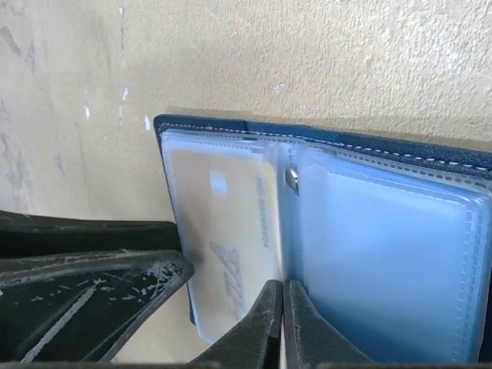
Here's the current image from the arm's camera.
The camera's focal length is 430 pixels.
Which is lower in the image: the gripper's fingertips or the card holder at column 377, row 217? the gripper's fingertips
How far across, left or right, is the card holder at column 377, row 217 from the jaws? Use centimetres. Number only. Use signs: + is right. +2.4
